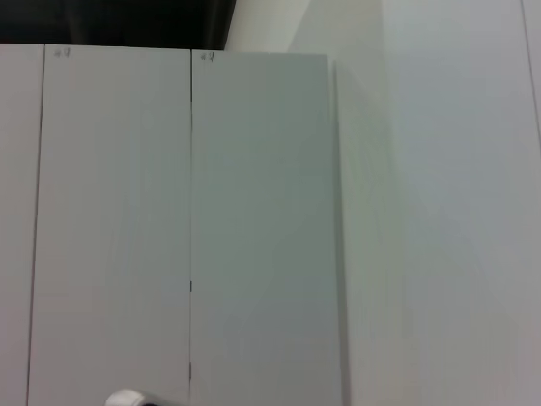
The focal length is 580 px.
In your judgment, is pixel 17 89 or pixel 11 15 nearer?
pixel 17 89

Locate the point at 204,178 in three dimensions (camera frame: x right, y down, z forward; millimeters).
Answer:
(-179, -67, 1592)

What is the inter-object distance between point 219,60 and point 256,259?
0.562 metres

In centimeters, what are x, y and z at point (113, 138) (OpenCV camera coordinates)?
(-41.8, -17.2, 158.4)

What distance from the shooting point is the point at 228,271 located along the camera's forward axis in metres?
1.564

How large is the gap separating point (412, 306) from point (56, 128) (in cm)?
104.1

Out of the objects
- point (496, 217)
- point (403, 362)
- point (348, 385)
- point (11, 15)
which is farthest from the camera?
point (11, 15)

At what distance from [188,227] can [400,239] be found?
646mm

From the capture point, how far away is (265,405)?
1.525 meters

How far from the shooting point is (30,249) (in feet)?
5.022

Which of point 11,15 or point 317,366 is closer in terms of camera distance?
point 317,366

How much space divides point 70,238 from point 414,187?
92.8 centimetres

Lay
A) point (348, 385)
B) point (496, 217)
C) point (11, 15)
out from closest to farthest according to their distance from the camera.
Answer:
1. point (496, 217)
2. point (348, 385)
3. point (11, 15)

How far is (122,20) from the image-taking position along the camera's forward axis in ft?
15.197

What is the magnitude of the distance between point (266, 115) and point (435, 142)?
72.9cm

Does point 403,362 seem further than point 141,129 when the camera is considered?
No

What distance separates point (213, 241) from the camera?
157.2 centimetres

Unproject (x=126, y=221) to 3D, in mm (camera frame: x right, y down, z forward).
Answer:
(-380, 50, 1561)

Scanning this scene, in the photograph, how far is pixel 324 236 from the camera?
5.208ft

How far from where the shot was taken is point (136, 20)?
464.2 cm

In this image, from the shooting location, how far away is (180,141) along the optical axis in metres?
1.598

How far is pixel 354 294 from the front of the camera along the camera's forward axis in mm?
1446

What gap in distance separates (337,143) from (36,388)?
3.241 ft
